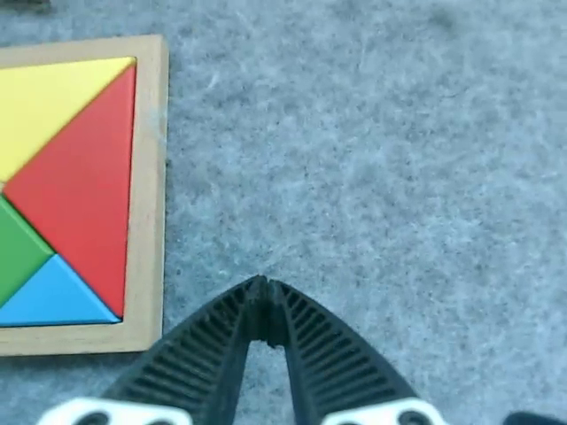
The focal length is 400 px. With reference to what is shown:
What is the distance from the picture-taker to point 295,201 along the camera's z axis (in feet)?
0.47

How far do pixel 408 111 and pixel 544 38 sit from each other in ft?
0.20

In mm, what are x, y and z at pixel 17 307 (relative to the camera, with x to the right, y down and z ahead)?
(-92, 32, 133)

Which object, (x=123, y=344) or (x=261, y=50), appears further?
(x=261, y=50)

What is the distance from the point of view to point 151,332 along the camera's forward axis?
129mm

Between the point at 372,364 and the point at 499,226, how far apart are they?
77 millimetres

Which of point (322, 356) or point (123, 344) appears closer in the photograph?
point (322, 356)

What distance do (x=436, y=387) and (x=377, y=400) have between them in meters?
0.06

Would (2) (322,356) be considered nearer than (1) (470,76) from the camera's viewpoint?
Yes

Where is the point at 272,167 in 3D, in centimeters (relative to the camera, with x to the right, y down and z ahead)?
(-0.8, -1.7, 14.8)

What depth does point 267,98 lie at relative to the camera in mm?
154

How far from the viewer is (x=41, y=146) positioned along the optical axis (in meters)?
0.14

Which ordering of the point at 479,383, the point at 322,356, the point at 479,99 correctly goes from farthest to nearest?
the point at 479,99
the point at 479,383
the point at 322,356

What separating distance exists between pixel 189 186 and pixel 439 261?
0.306 ft

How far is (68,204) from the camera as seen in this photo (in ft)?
0.46

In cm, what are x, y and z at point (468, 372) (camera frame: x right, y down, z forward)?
(5.6, 5.1, 12.8)

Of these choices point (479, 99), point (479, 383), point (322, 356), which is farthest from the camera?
point (479, 99)

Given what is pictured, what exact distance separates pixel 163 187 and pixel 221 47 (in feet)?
0.20

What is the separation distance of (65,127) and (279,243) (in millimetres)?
89

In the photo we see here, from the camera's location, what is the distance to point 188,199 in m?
0.15

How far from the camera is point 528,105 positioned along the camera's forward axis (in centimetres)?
14.6

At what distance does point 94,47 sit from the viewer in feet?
0.51

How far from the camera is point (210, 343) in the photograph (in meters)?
0.09
